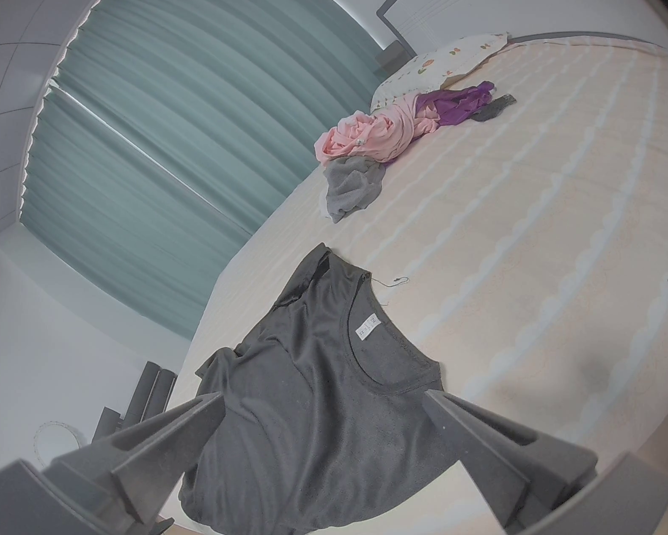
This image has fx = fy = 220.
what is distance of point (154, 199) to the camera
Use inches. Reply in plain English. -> Point (154, 199) has a depth from the camera of 54.9 inches.
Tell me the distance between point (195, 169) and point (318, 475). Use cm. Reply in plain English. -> The segment joining point (195, 169) and point (318, 475) has a length of 183.3 centimetres.
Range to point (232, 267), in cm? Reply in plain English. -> Point (232, 267) lies at roughly 125.3 centimetres from the camera.
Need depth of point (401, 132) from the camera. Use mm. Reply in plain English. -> The depth of point (401, 132) is 460 millimetres.
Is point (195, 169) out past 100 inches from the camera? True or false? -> false
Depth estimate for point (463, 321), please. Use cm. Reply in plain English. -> Point (463, 321) lies at roughly 18.5 centimetres from the camera.
